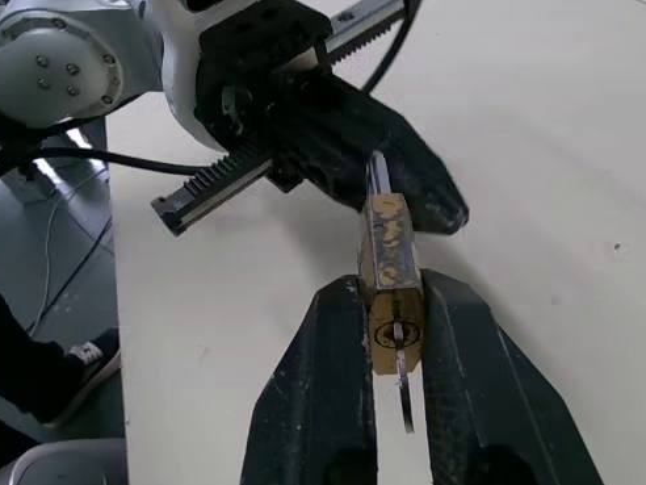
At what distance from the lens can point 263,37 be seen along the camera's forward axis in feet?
0.551

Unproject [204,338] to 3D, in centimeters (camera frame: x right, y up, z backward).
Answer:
(-5.6, -4.5, -24.5)

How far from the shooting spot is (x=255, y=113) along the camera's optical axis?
0.581 feet

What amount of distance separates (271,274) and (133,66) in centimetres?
11.5

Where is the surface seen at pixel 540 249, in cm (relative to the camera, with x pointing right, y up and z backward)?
(9.5, -0.3, -22.3)

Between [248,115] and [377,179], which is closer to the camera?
[377,179]

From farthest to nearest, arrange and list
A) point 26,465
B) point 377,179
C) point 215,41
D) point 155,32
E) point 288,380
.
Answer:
point 26,465 > point 155,32 > point 215,41 > point 377,179 > point 288,380

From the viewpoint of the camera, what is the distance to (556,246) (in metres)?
0.222

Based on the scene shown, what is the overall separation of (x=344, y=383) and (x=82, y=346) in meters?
1.179

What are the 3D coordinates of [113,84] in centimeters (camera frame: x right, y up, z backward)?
(-9.7, 7.3, -24.1)

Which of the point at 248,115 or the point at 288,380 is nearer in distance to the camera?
the point at 288,380

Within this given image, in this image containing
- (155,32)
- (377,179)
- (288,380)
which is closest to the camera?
(288,380)

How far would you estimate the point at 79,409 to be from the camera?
1.087 m

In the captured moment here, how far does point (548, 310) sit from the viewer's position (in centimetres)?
20.4

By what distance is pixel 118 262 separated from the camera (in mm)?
292

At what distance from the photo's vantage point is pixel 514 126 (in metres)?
0.276

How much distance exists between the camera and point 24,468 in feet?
1.132

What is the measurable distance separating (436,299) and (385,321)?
0.011m

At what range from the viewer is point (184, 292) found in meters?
0.268

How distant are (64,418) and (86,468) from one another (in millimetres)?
820

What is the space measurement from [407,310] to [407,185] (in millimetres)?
65

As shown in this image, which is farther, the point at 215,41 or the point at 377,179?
the point at 215,41

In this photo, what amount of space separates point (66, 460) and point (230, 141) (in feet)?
0.963
